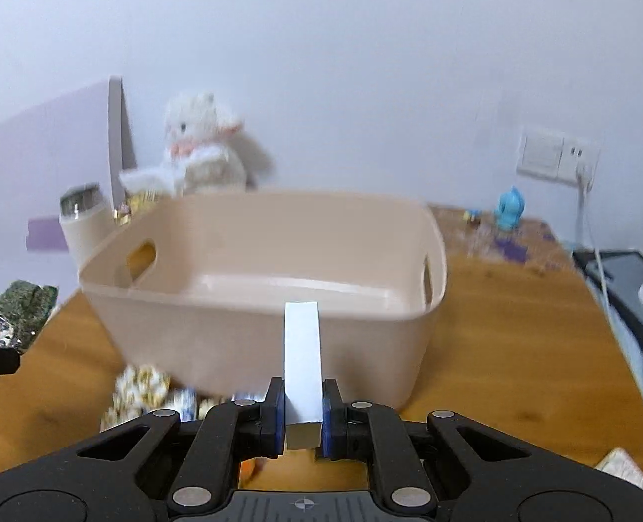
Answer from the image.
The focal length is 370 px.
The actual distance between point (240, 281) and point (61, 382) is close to 246 millimetres.
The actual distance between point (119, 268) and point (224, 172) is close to 330 millimetres.
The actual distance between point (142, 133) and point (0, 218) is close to 568 millimetres.
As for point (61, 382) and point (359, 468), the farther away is point (61, 382).
